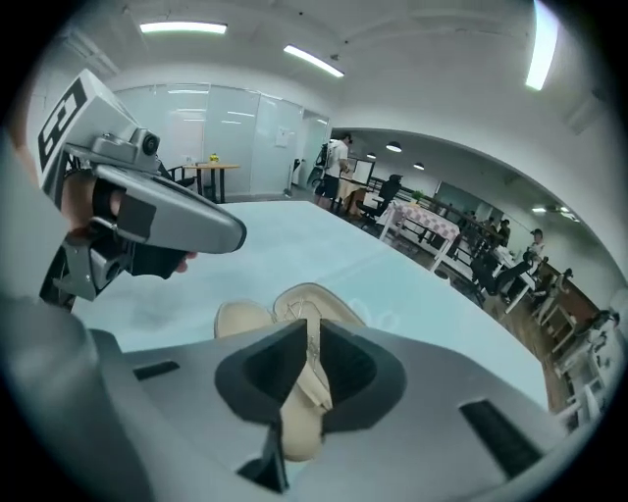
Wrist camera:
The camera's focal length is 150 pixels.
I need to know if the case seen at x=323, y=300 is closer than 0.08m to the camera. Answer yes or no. No
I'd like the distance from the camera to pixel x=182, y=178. 2.04m
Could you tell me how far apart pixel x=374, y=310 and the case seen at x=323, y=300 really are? 0.11m
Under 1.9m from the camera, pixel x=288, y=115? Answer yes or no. No
